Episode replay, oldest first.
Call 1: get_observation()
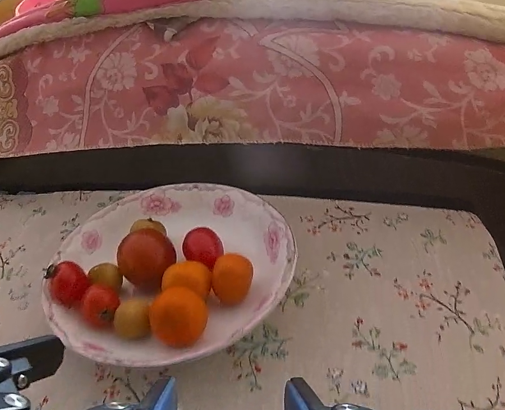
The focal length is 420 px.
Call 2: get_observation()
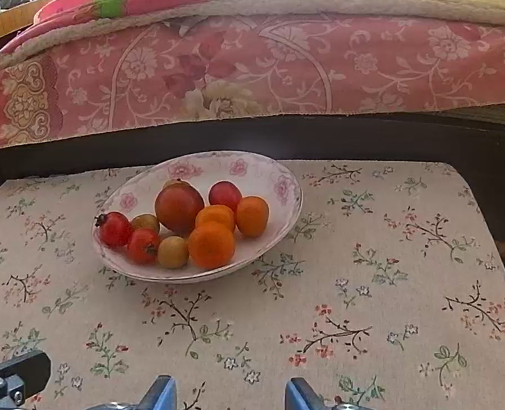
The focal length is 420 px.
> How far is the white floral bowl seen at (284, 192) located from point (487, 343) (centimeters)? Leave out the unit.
20.6
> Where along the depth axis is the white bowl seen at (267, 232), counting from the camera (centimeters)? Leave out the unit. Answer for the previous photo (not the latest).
30.6
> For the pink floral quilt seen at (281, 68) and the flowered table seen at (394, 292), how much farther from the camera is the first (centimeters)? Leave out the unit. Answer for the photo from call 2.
13.0
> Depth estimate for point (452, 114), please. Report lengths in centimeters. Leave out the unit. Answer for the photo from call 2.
39.9
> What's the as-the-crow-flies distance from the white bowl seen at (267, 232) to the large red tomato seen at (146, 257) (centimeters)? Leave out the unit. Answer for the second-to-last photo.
8.9
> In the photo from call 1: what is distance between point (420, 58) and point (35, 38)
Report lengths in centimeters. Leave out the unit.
36.0
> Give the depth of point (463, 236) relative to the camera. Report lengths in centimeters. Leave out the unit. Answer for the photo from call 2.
32.0
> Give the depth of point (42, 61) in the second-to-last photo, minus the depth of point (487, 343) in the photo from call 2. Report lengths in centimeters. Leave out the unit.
14.9
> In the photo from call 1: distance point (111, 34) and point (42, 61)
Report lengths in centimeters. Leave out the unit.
8.6
